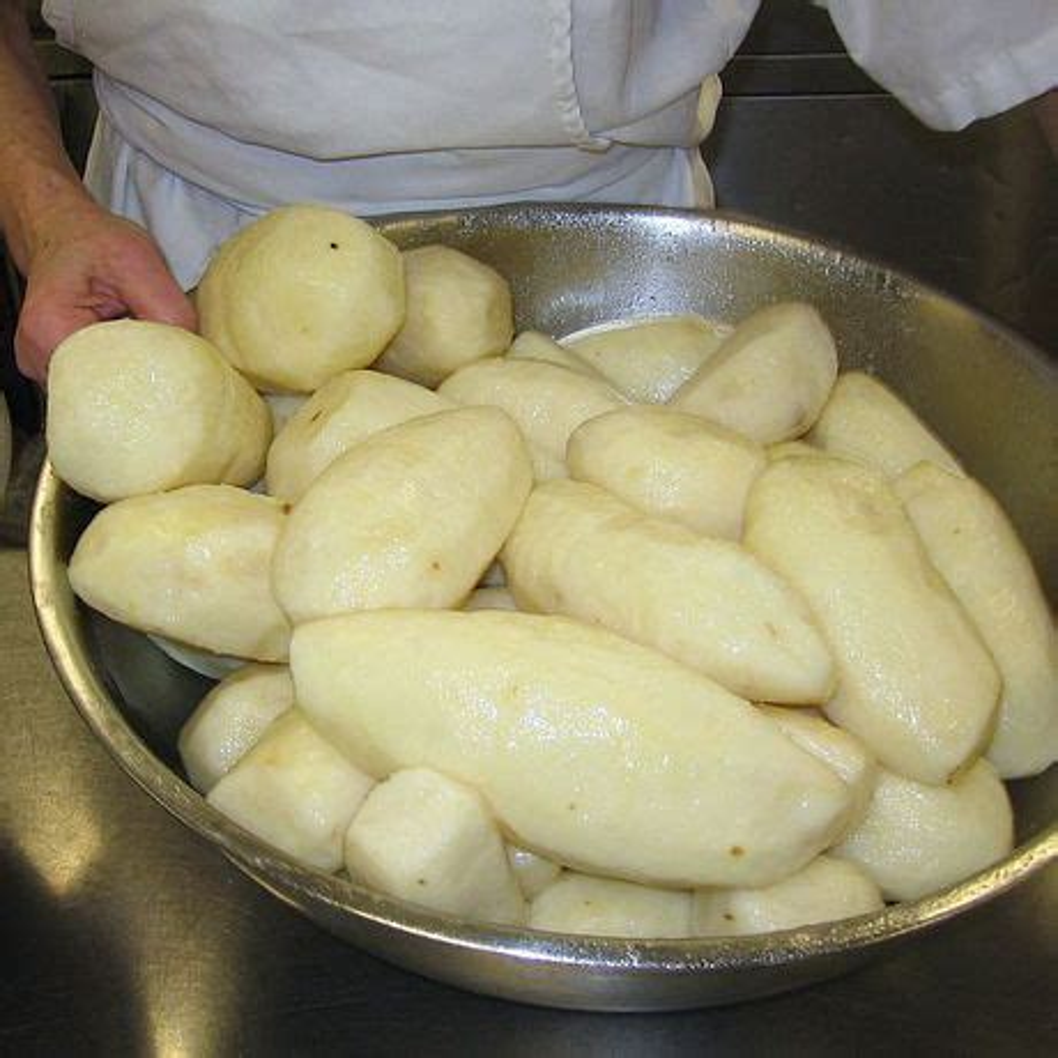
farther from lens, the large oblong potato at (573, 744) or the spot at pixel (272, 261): spot at pixel (272, 261)
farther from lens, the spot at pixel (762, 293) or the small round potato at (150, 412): spot at pixel (762, 293)
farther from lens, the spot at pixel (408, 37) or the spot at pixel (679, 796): spot at pixel (408, 37)
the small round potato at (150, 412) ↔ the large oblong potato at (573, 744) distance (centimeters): 21.1
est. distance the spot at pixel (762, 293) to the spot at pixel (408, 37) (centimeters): 19.2
